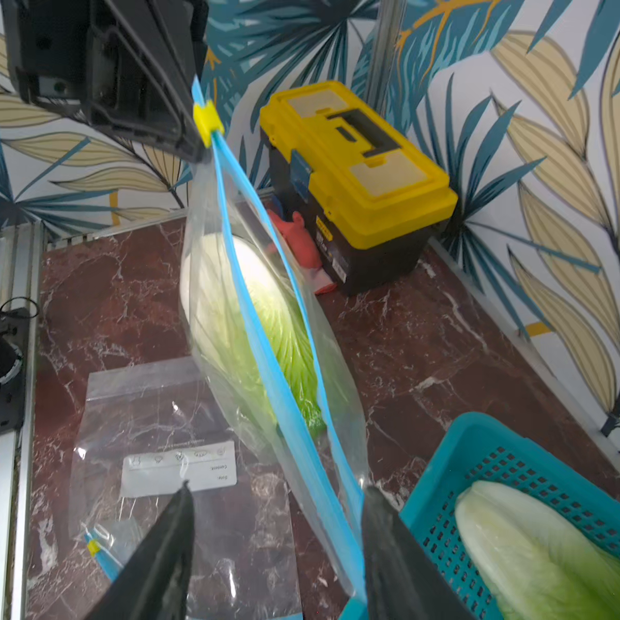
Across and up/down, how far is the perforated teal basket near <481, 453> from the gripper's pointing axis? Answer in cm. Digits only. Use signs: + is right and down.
[+23.2, +22.8]

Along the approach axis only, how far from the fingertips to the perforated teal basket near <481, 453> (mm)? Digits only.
222

